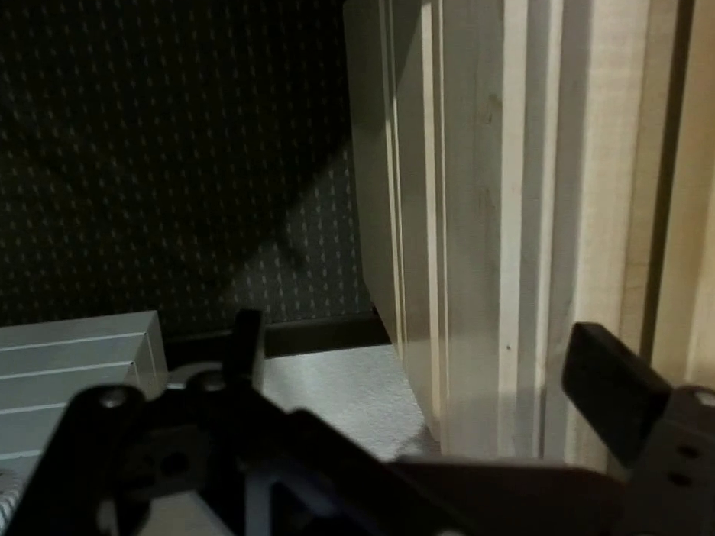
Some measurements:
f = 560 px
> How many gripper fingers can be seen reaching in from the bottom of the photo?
Two.
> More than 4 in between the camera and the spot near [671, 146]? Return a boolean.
true
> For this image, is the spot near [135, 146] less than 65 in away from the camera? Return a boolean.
true
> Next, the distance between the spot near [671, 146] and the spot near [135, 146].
31.9 in
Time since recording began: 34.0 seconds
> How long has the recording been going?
The recording has been going for 34.0 seconds.
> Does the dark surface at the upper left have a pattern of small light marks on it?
Yes, it is dotted with small light marks.
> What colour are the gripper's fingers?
The gripper's fingers are black.
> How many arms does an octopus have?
An octopus has eight arms.
